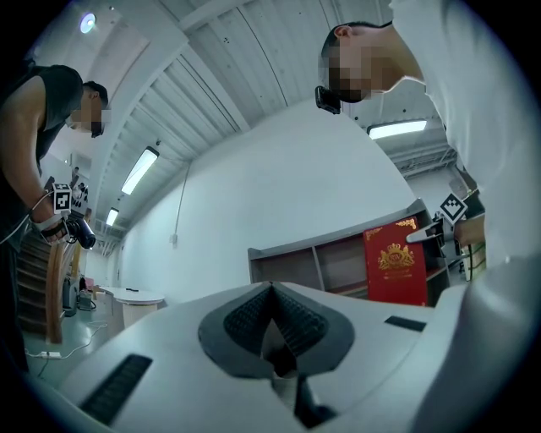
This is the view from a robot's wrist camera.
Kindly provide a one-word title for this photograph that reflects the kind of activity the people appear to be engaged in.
Teamwork
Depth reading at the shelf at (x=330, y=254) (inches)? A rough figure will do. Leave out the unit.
23
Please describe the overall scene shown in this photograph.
Two people with blurred faces lean in from either side of a bright indoor space, each near a handheld device bearing a black-and-white marker. A dark, ridged gripper occupies the foreground, and a red item with a gold emblem stands before a grey shelving unit. White walls, a ribbed ceiling and strip lights fill the background.
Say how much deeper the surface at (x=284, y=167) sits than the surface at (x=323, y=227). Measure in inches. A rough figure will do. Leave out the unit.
10
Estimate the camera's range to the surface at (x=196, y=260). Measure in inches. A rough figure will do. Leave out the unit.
38
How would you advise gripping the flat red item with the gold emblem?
Grasp it gently by its edges.
